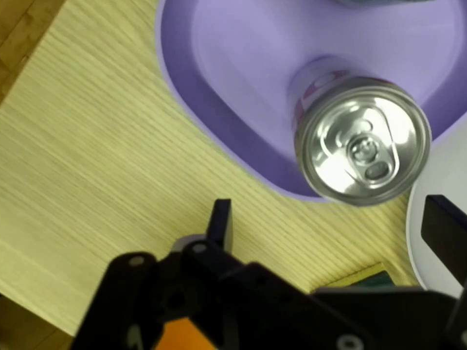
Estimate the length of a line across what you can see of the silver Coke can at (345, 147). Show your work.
True span ≈ 6.0 cm
Edge pixels: (322, 196), (380, 79)
Span in pixels = √((380 − 322)² + (196 − 79)²) = 131 px
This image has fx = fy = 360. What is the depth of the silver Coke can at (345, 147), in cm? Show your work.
Depth = focal length × true span ÷ span in pixels = 360 × 6.0 ÷ 131 = 16.5 cm
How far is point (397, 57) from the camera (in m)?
0.233
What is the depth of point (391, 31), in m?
0.228
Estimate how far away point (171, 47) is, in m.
0.221
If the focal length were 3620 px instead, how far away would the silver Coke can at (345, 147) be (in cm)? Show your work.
Depth = focal length × true span ÷ span in pixels = 3620 × 6.0 ÷ 131 = 165.8 cm
